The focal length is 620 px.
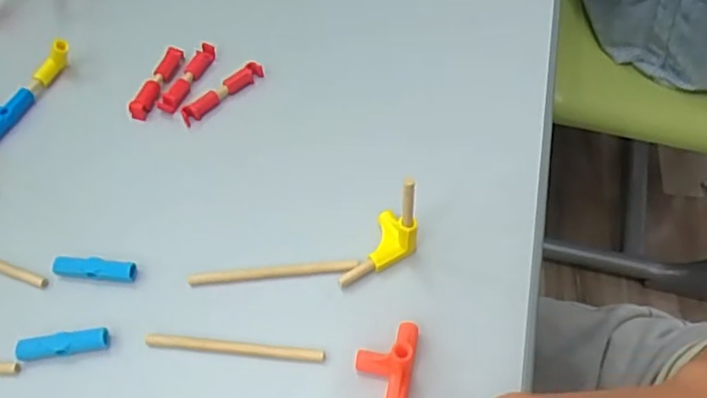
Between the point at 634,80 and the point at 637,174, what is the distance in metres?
0.47

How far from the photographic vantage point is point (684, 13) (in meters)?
0.69

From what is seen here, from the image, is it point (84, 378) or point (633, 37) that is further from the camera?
point (633, 37)

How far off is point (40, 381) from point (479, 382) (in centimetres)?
20.6

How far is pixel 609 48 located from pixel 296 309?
673mm

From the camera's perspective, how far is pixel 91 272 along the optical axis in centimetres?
32.1

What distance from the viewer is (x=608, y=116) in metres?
0.78

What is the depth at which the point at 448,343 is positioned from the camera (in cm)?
29.6

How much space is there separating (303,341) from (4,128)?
0.24 metres

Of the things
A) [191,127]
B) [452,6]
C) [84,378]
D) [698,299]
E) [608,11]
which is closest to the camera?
[84,378]

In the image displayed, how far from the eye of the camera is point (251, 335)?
302mm

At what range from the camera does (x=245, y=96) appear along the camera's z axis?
407 mm

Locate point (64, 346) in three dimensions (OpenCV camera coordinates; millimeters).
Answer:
(-139, 71, 299)

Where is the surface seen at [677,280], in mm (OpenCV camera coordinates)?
(524, 132, 1008)

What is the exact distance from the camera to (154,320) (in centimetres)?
30.8

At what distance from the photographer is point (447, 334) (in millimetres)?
298

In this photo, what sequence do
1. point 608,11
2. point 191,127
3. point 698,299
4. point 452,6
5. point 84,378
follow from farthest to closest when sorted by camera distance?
point 698,299 > point 608,11 > point 452,6 > point 191,127 > point 84,378

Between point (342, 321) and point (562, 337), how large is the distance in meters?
0.24

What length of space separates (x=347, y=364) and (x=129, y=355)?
105 mm

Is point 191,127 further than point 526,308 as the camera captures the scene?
Yes

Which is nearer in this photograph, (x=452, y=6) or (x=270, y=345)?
(x=270, y=345)

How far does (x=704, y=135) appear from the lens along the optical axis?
2.485 ft

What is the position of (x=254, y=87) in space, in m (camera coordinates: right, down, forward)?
(-0.065, -0.074, 0.411)
